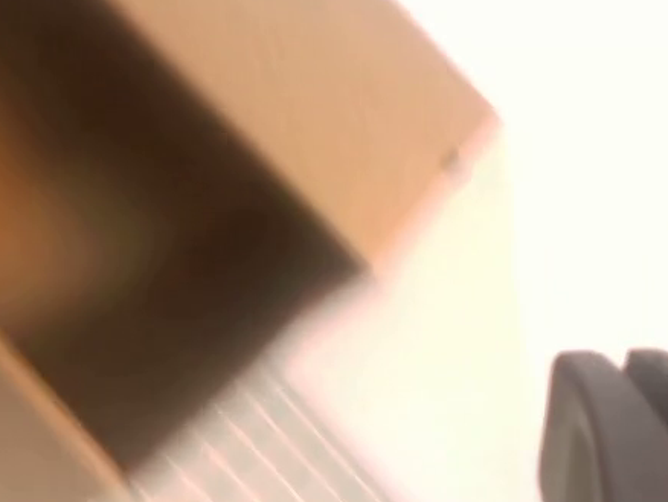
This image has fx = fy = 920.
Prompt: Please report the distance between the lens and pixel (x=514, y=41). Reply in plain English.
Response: The distance between the lens and pixel (x=514, y=41) is 58.0 cm.

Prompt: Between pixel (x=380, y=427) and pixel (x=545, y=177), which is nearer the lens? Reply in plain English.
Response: Between pixel (x=545, y=177) and pixel (x=380, y=427), the one more in the foreground is pixel (x=545, y=177).

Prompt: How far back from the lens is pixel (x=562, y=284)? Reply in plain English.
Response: The photo places pixel (x=562, y=284) at a depth of 64.6 cm.

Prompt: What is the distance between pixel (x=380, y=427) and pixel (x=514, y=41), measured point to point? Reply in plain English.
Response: distance from pixel (x=380, y=427) to pixel (x=514, y=41) is roughly 33.0 cm

